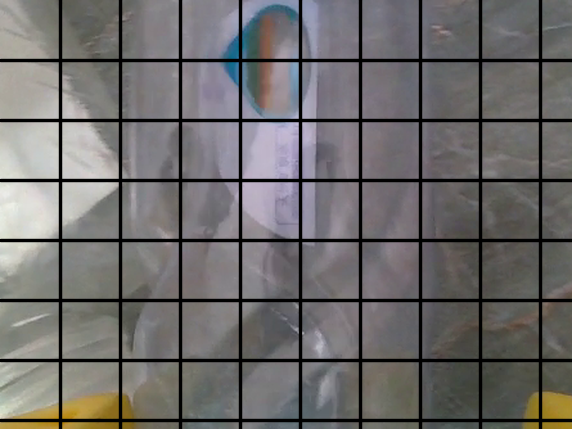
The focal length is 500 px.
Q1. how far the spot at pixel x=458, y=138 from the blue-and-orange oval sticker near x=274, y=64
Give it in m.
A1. approx 0.047 metres

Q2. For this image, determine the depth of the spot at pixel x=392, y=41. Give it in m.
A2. 0.119 metres.

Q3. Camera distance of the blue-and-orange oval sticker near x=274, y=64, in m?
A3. The camera is 0.123 metres from the blue-and-orange oval sticker near x=274, y=64.

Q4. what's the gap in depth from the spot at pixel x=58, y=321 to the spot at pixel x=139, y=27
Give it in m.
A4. My estimate is 0.034 metres.

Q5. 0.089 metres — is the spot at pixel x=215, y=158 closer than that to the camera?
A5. no

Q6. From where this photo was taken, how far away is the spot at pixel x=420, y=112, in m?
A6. 0.116 metres from the camera.

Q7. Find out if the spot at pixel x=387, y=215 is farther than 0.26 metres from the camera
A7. no

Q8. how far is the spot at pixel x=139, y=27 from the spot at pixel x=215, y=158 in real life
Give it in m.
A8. roughly 0.050 metres

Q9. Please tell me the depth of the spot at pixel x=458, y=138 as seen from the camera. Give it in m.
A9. It's 0.113 metres away.

